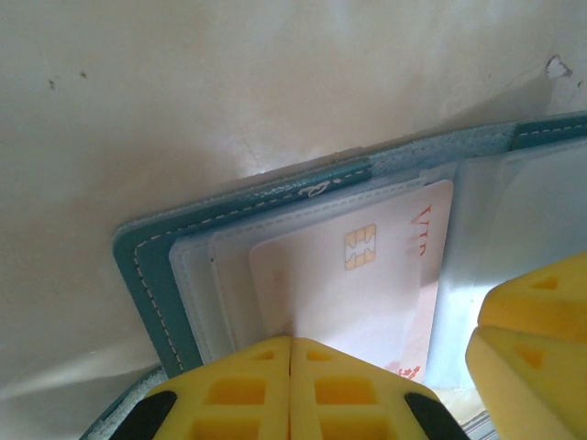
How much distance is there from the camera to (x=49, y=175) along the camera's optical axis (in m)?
0.060

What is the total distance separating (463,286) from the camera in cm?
10.9

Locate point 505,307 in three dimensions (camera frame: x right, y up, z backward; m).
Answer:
(0.056, -0.022, -0.092)

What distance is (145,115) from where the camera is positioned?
62 millimetres

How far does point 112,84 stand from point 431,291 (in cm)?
9.8

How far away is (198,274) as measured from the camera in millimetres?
75

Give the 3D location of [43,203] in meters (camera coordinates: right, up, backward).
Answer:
(-0.042, 0.003, -0.062)

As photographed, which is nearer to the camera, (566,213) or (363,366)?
(363,366)

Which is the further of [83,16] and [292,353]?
[292,353]

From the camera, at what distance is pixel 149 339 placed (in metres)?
0.085

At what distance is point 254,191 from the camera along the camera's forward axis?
2.98 inches

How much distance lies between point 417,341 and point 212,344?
71 mm

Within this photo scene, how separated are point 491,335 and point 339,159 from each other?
54 millimetres

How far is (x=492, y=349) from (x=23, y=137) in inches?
3.93

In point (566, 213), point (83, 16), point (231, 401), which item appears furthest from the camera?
point (566, 213)

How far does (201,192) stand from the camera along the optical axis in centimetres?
7.3

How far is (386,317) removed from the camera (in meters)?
0.105

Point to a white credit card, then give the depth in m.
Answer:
[329,284], 0.089 m
